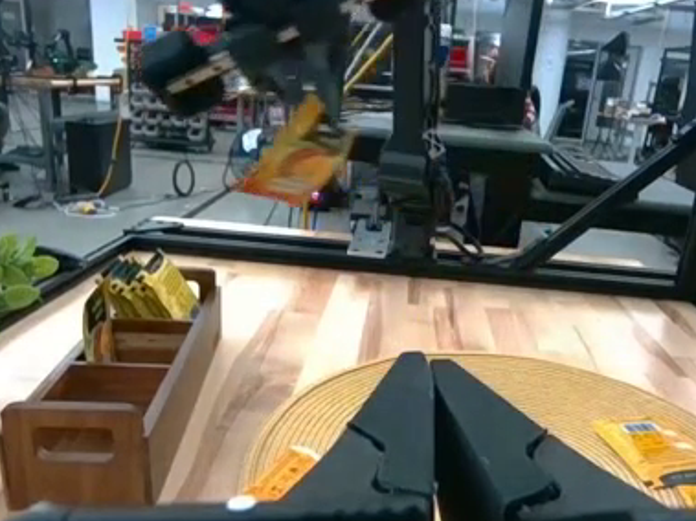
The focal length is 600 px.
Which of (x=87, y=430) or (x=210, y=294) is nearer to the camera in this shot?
(x=87, y=430)

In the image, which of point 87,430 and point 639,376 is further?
point 639,376

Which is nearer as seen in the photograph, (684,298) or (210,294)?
(210,294)

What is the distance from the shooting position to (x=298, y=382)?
20.06 inches

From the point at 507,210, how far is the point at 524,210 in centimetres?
2.6

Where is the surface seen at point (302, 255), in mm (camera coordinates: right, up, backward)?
(-59, 5, -781)

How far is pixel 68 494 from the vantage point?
32.6 centimetres

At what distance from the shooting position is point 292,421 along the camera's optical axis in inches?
17.48

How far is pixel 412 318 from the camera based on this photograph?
25.06 inches

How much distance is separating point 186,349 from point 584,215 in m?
0.55

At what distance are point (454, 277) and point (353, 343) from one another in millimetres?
234

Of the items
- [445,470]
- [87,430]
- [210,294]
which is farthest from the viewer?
[210,294]

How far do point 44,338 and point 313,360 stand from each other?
0.789 ft

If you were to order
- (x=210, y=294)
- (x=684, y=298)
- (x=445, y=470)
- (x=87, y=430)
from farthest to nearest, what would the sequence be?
1. (x=684, y=298)
2. (x=210, y=294)
3. (x=87, y=430)
4. (x=445, y=470)

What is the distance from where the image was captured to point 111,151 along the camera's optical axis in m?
3.90

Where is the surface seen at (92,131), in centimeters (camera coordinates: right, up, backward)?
(-156.6, 79.4, -376.7)

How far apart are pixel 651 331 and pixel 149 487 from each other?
538 millimetres

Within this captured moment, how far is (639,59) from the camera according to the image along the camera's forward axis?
152.55 inches

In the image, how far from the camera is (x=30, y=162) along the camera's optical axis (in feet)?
12.27

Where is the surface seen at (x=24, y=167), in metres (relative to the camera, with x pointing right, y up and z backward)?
(-2.044, 0.585, -3.891)

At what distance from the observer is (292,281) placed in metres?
0.71

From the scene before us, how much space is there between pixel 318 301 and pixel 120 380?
288mm

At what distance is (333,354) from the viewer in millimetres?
556
